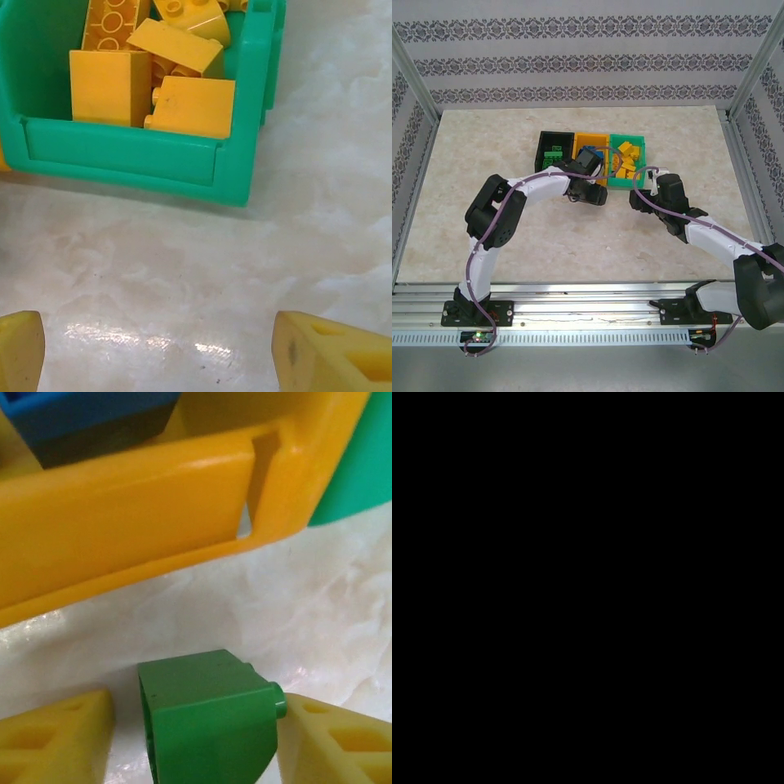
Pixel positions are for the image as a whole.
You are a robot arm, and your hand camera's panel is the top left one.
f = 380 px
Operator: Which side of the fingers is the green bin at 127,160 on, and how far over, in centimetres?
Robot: Probably 1.3 cm left.
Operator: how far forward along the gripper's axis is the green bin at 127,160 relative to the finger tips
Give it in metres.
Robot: Around 0.089 m to go.
